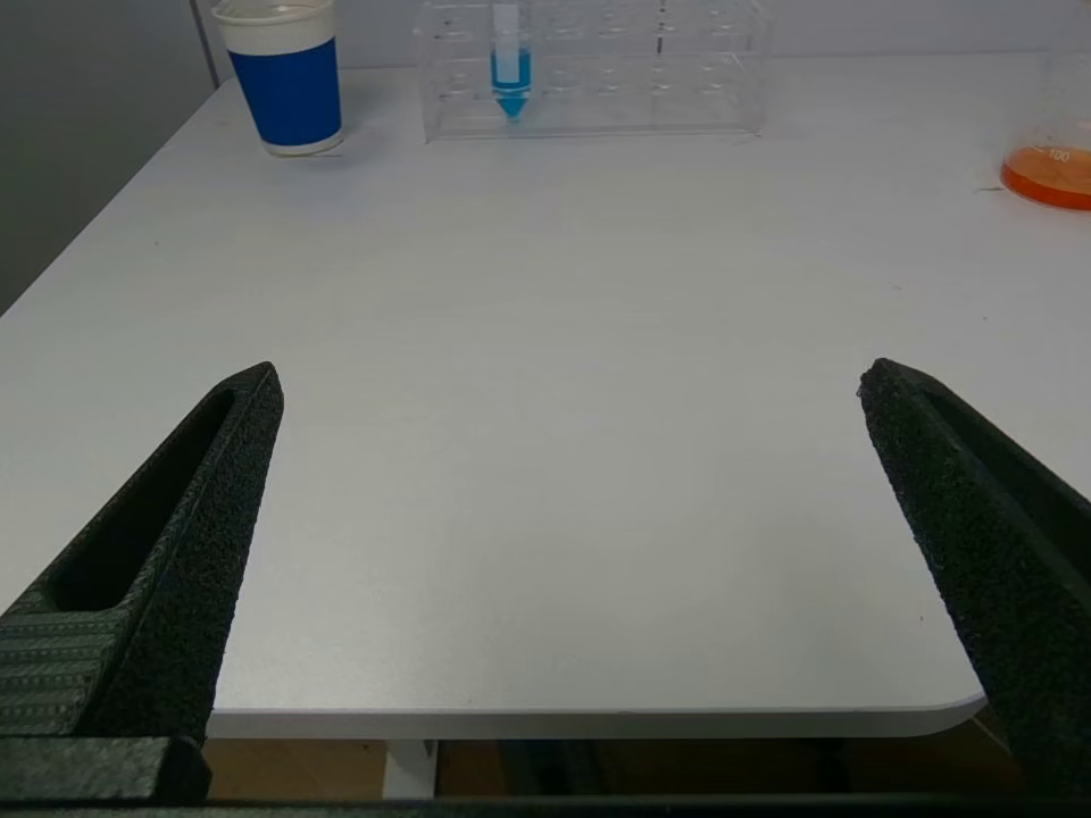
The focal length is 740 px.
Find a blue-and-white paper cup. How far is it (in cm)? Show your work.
Pixel: (266, 52)
Edges: (238, 79), (338, 71)
Span in the image = sqrt((338 - 238)^2 + (79 - 71)^2) = 100 px
Actual span: about 6.8 cm
Depth = focal length * actual span / span in the image = 740 * 6.8 / 100 = 50.3 cm
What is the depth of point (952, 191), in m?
0.456
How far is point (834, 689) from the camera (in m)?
0.219
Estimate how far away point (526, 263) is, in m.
0.410
